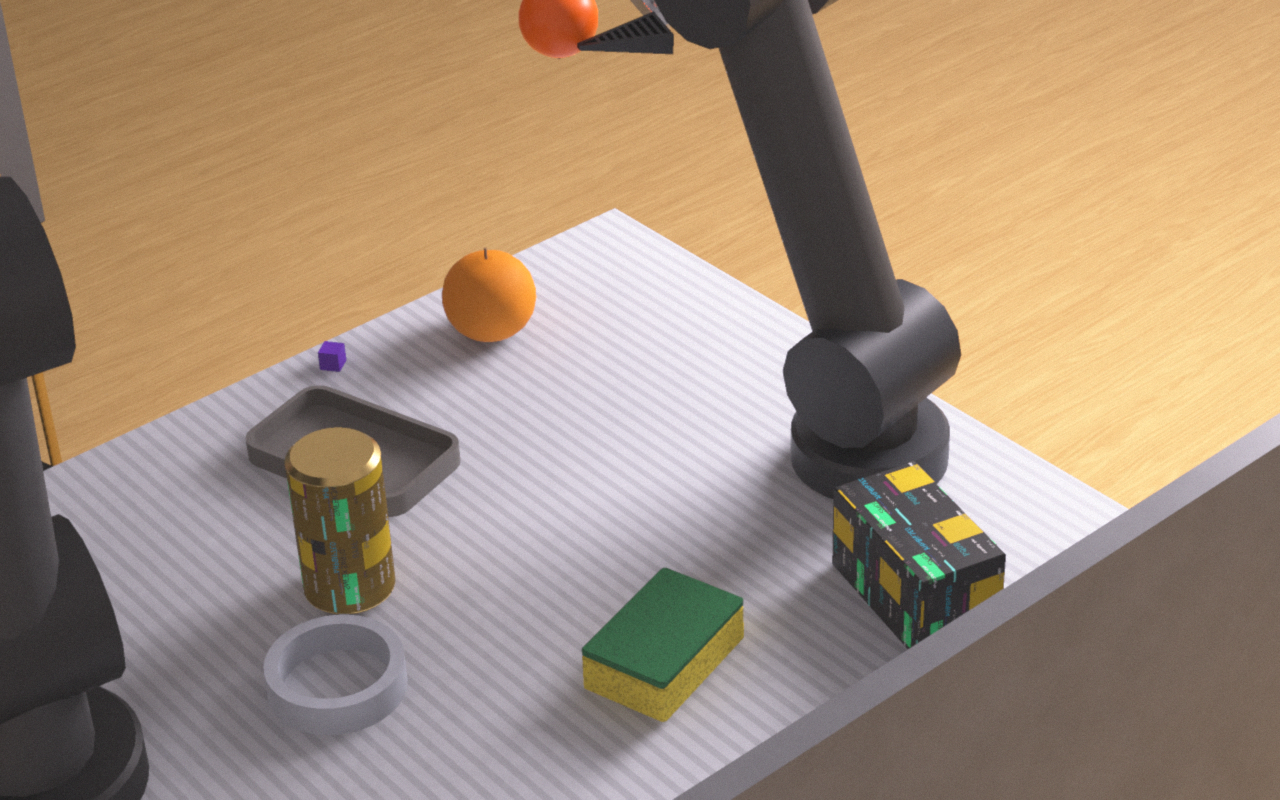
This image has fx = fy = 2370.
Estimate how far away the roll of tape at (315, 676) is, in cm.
157.4
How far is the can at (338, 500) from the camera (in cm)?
169.8
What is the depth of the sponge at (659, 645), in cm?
168.8
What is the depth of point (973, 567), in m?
1.60
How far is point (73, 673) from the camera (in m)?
1.45
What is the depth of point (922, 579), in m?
1.58
